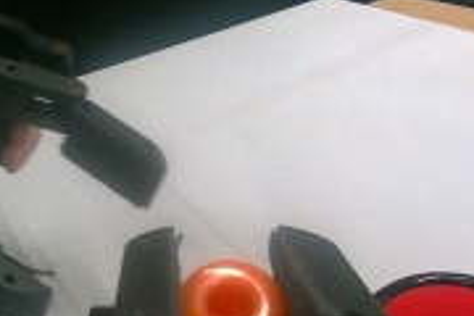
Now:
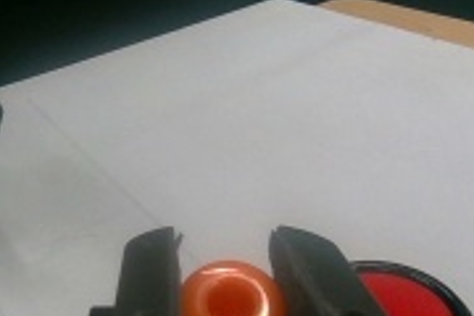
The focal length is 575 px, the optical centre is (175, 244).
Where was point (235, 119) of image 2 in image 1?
[290, 121]
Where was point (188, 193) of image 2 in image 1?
[244, 197]
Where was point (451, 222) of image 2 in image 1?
out of view
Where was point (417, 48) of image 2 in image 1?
out of view
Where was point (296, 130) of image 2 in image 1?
[355, 133]
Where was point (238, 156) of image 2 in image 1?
[295, 159]
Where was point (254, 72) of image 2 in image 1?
[307, 73]
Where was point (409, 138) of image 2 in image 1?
out of view
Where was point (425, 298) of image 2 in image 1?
out of view
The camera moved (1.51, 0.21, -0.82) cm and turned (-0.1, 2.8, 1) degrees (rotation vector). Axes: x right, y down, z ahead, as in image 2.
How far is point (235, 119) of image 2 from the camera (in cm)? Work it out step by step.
In image 1: (290, 121)
Lens distortion: small
With the camera's turn undone = (290, 121) rotated by (0.1, -2.8, -1) degrees = (259, 119)
Parallax in x = 259 - 235 = 24 px
Pixels from centre = 259 - 175 = 84 px
Depth = (focal length × move right - pixels from centre × move ahead) / parallax = (575 × 1.51 - 84 × (-0.82)) / 24 = (868.25 - (-68.88)) / 24 = 937.13 / 24 = 39.0 cm
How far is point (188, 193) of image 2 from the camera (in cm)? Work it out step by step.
In image 1: (244, 197)
Lens distortion: small
With the camera's turn undone = (244, 197) rotated by (0.1, -2.8, -1) degrees = (215, 195)
Parallax in x = 215 - 188 = 27 px
Pixels from centre = 215 - 175 = 40 px
Depth = (focal length × move right - pixels from centre × move ahead) / parallax = (575 × 1.51 - 40 × (-0.82)) / 27 = (868.25 - (-32.8)) / 27 = 901.05 / 27 = 33.4 cm
